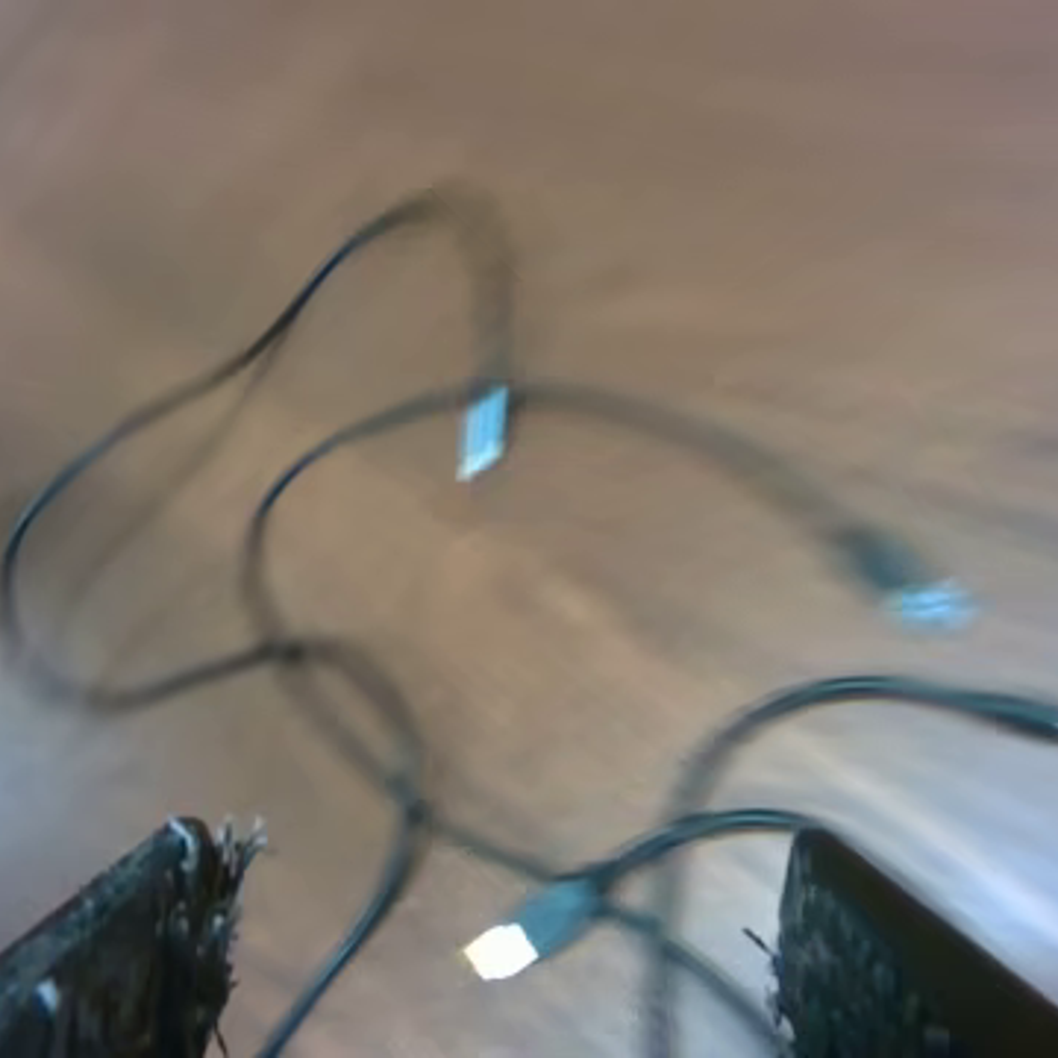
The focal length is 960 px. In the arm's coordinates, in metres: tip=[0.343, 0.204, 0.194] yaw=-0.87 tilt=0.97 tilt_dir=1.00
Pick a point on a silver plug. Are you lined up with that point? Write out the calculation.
Silver plug: at (504, 950)
Where the gripper would land, going straight down: (810, 965)
Gap right in the image ≈ -0.093 m
Gap up in the image ≈ 0.005 m
Image right, in the arm's axes = (cos(yaw), sin(yaw)) = (cos(-0.87), sin(-0.87)) = (0.645, -0.764)
Image up, in the arm's axes = (-sin(yaw), cos(yaw)) = (0.764, 0.645)
Move = gap right * image right + gap up * image up = -0.093 * (0.645, -0.764) + 0.005 * (0.764, 0.645) = (-0.056, 0.074) m
Target = tip + move = (0.343, 0.204) + (-0.056, 0.074) = (0.287, 0.278) m
Length of the move = sqrt((-0.056)^2 + 0.074^2) = 0.093 m
Lined up (within 0.02 m)? 0.093 >= 0.02, so no
